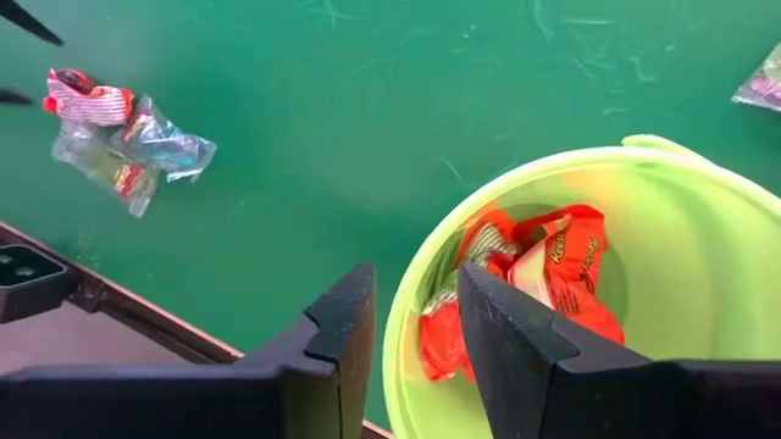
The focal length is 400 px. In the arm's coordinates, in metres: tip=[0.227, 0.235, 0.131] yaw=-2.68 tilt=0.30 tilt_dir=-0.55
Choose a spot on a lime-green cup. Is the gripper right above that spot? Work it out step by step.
Lime-green cup: pixel (690, 268)
Spot straight below the gripper: (433, 264)
Offset right in the picture ≈ 0.112 m
Offset up in the picture ≈ -0.011 m
Picture right, in the arm's axes = (cos(yaw), sin(yaw)) = (cos(-2.68), sin(-2.68)) = (-0.895, -0.445)
Picture up, in the arm's axes = (-sin(yaw), cos(yaw)) = (0.445, -0.895)
Move = offset right × picture right + offset up × picture up = 0.112 × (-0.895, -0.445) + (-0.011) × (0.445, -0.895) = (-0.105, -0.040) m
Target = tip + move = (0.227, 0.235) + (-0.105, -0.040) = (0.122, 0.195) m
Distance to move = √((-0.105)² + (-0.040)²) = 0.112 m
Lined up (within 0.02 m)? 0.112 ≥ 0.02, so no
